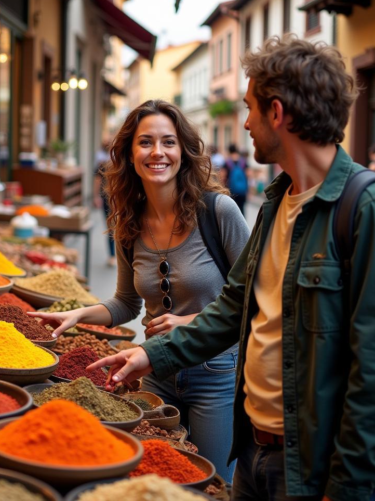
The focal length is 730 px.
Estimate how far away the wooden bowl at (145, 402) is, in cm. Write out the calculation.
Edges: (121, 395), (164, 404)
True size ≈ 19.2 cm
Size in the image = √((164 - 121)² + (404 - 395)²) = 44 px
Depth = focal length × true size / size in the image = 730 × 19.2 / 44 = 318.5 cm
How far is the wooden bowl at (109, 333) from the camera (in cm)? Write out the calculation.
Edges: (77, 330), (136, 333)
True size ≈ 35.0 cm
Size in the image = √((136 - 77)² + (333 - 330)²) = 59 px
Depth = focal length × true size / size in the image = 730 × 35.0 / 59 = 433.1 cm
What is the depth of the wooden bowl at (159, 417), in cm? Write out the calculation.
Edges: (143, 417), (180, 417)
True size ≈ 15.3 cm
Size in the image = 180 - 143 = 37 px
Depth = focal length × true size / size in the image = 730 × 15.3 / 37 = 301.9 cm
